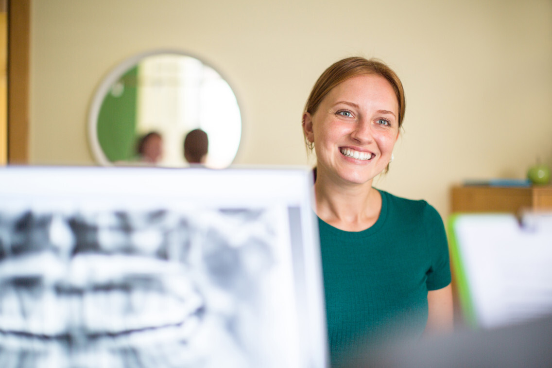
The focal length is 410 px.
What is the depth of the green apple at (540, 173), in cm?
249.4
